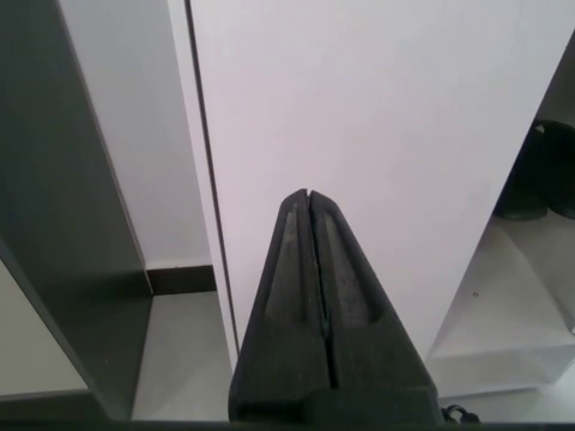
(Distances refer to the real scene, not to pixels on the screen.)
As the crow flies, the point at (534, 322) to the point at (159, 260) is 65.0 centimetres.
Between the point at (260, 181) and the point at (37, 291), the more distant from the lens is the point at (37, 291).
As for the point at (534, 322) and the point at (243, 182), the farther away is the point at (534, 322).
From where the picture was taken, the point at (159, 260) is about 76.8 centimetres away.
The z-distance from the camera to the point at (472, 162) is 33.4 centimetres.
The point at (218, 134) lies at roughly 29.5 centimetres from the camera.
